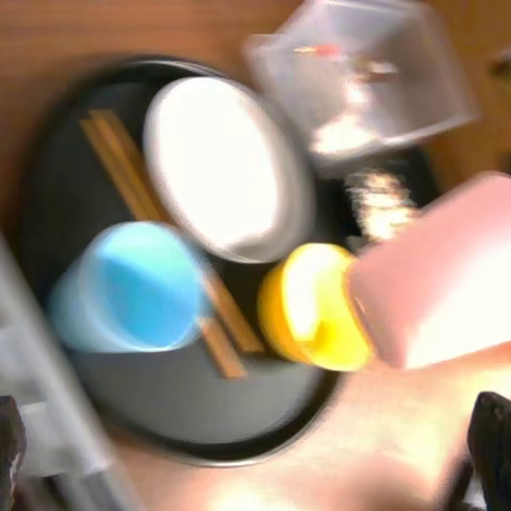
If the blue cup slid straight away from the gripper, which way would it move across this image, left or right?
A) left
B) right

A

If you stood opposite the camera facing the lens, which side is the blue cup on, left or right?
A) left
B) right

B

